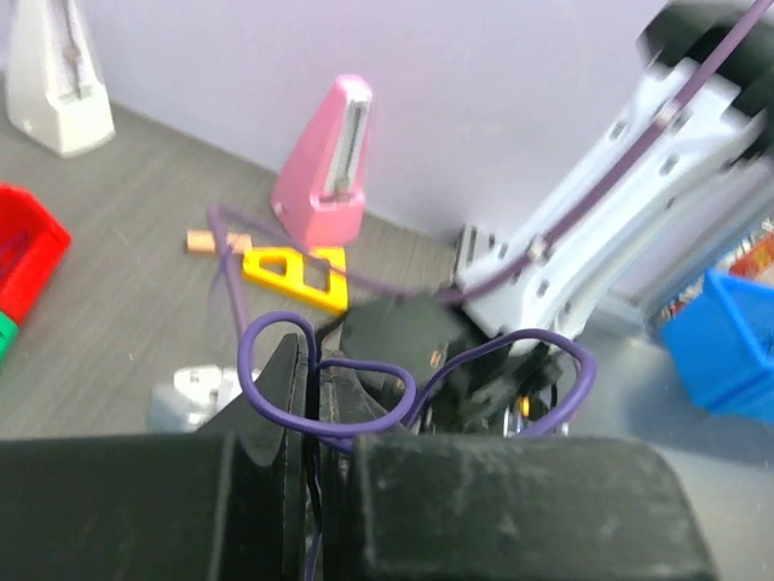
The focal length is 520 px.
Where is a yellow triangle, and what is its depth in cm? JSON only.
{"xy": [288, 283], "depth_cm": 60.3}
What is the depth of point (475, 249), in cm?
76.9
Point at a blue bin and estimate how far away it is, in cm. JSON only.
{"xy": [746, 338], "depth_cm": 60.7}
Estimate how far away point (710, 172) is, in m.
0.299
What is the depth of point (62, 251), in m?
0.529
